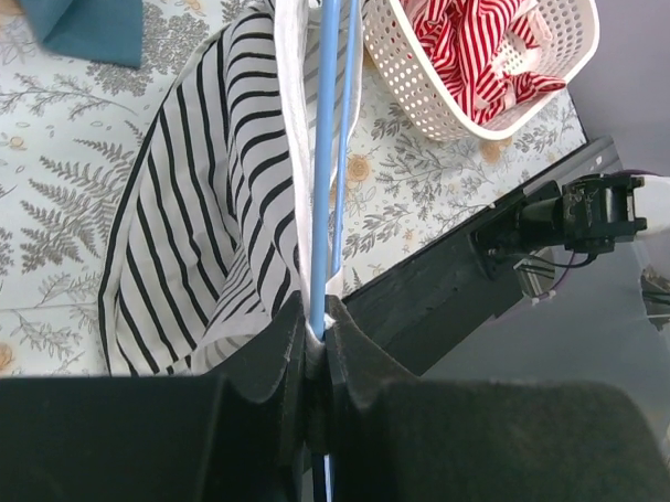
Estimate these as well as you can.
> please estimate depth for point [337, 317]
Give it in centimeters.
11.6 cm
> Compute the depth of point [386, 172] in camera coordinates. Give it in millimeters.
497 mm
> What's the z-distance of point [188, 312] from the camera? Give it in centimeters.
35.9 cm
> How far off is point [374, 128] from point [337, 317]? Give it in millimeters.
412 mm
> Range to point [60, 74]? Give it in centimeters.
33.6 cm
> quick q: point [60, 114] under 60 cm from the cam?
Yes
